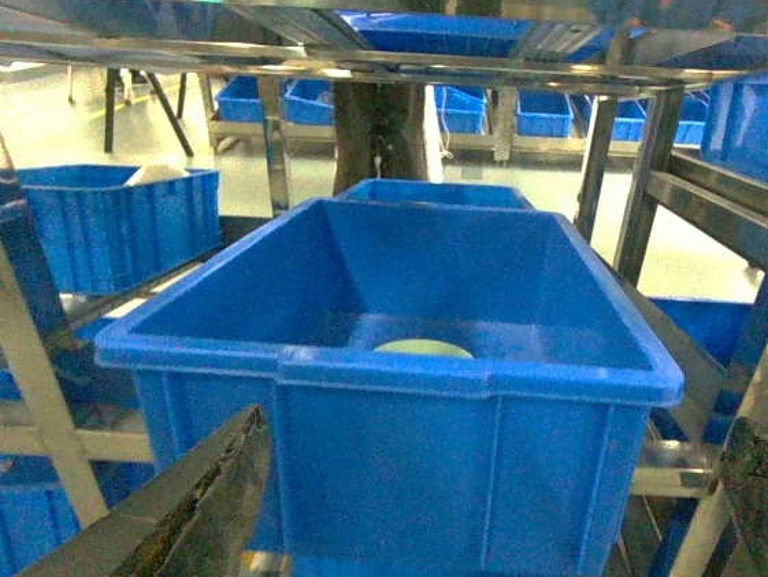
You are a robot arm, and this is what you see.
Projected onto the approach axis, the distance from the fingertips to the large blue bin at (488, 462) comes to 6.6 inches.
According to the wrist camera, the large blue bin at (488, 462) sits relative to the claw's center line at 7.1 inches down.
